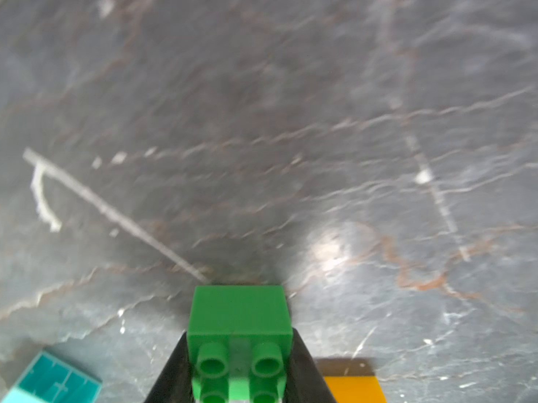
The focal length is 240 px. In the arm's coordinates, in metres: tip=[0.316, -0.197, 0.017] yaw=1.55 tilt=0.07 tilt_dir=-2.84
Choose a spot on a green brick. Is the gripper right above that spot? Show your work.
Green brick: pixel (239, 324)
Going straight down, the gripper lands at: (240, 346)
Gap right in the image ~ 0.000 m
Gap up in the image ~ 0.024 m
Image right, in the arm's axes = (cos(yaw), sin(yaw)) = (cos(1.55), sin(1.55)) = (0.021, 1.000)
Image up, in the arm's axes = (-sin(yaw), cos(yaw)) = (-1.000, 0.021)
Move = gap right * image right + gap up * image up = 0.000 * (0.021, 1.000) + 0.024 * (-1.000, 0.021) = (-0.024, 0.001) m
Target = tip + move = (0.316, -0.197) + (-0.024, 0.001) = (0.292, -0.196) m
Length of the move = sqrt((-0.024)**2 + 0.001**2) = 0.024 m
Lined up (within 0.02 m)? 0.024 >= 0.02, so no
